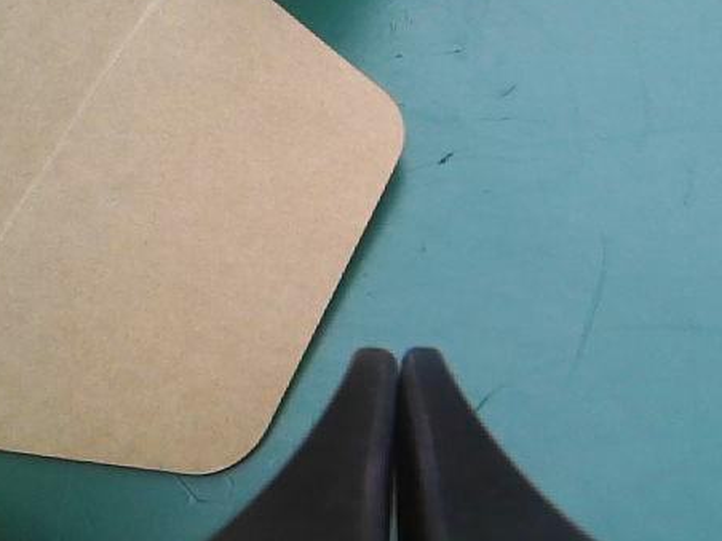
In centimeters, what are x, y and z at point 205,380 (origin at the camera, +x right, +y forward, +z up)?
(-4.4, 22.9, -3.1)

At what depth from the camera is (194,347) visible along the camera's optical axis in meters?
0.23

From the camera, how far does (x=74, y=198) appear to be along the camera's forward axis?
247mm

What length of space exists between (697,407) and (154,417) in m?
0.15

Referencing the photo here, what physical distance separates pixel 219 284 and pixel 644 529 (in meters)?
0.13

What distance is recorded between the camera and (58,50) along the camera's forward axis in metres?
0.27

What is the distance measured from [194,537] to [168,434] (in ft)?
0.09

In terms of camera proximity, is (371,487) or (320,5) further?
(320,5)

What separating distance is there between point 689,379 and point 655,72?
10.2 centimetres

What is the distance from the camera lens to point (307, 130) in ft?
0.83

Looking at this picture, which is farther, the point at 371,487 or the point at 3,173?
the point at 3,173

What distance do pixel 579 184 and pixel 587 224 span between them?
0.01m

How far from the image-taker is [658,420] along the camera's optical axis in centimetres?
22.0

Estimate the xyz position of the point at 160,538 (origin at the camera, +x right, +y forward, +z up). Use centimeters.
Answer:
(-5.3, 22.0, -7.0)

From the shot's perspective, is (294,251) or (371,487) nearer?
(371,487)

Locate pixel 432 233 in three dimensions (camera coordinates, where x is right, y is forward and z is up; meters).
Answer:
(0.022, 0.242, 0.011)

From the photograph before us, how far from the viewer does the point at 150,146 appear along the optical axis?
25.3 centimetres

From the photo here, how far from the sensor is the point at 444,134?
0.830 feet

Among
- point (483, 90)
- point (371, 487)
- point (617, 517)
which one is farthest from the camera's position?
point (483, 90)

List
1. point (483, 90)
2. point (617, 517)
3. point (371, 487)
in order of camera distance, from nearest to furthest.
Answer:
point (371, 487)
point (617, 517)
point (483, 90)

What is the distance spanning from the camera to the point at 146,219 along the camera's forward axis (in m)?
0.24

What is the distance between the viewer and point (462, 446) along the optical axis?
0.299ft

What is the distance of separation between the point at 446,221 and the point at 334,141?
0.04 meters
